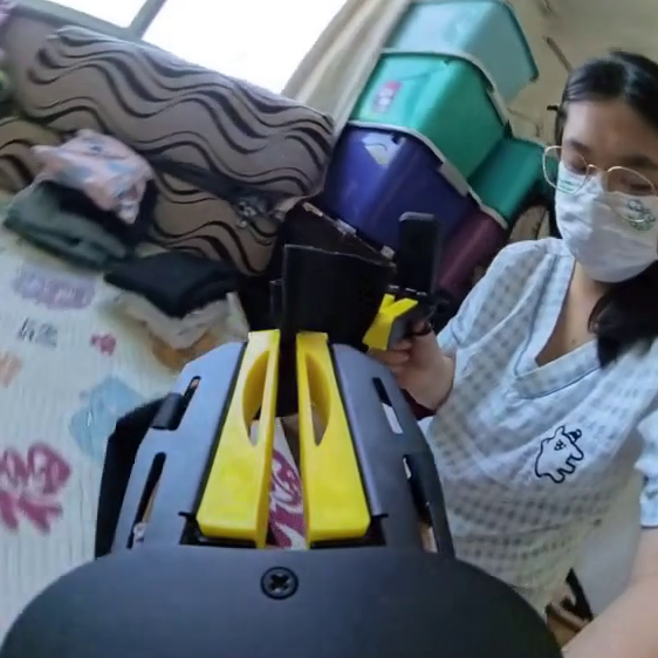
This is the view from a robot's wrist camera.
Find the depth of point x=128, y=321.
19.7 in
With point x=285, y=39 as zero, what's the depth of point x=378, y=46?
-5.4 in
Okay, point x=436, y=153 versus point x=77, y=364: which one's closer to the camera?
Point x=77, y=364
